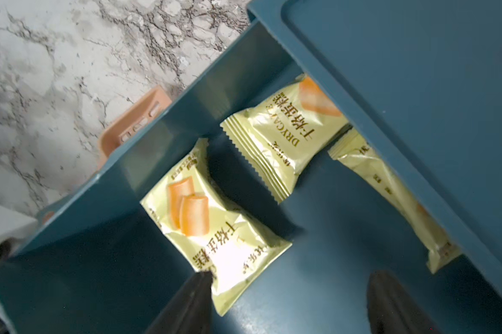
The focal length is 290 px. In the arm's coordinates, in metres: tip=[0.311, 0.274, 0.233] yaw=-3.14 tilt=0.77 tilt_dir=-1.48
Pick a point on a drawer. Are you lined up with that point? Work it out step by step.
Drawer: pixel (337, 250)
Where the gripper would land if it went straight down: (296, 264)
Error right in the picture: about 0.023 m
Error up in the picture: about 0.007 m
Picture right, in the arm's axes = (cos(yaw), sin(yaw)) = (cos(-3.14), sin(-3.14)) = (-1.000, -0.002)
Picture up, in the arm's axes = (-sin(yaw), cos(yaw)) = (0.002, -1.000)
Move = error right * picture right + error up * picture up = 0.023 * (-1.000, -0.002) + 0.007 * (0.002, -1.000) = (-0.023, -0.007) m
New position = tip + move = (0.311, 0.274) + (-0.023, -0.007) = (0.288, 0.267) m
Length of the move = sqrt((-0.023)^2 + (-0.007)^2) = 0.024 m
Lined up (within 0.02 m)? 0.024 >= 0.02, so no
